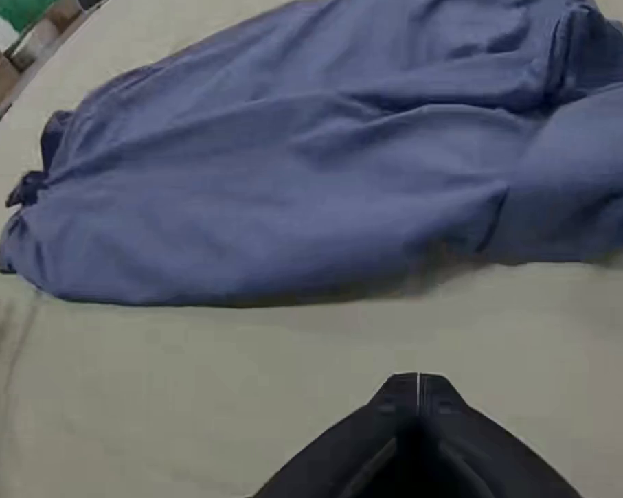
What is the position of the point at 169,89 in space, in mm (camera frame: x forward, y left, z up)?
(397, 164, 167)

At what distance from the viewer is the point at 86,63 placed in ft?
2.34

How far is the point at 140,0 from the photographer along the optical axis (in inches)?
34.58

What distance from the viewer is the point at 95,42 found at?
0.81 meters

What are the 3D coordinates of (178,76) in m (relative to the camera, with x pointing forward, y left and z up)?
(0.398, 0.157, 0.183)

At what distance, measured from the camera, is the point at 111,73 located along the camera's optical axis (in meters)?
0.56

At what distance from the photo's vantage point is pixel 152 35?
22.85 inches

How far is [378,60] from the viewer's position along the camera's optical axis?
10.98 inches

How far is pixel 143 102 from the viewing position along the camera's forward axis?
0.41 m

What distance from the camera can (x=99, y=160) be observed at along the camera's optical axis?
39.4 centimetres

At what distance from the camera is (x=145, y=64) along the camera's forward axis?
0.50 metres
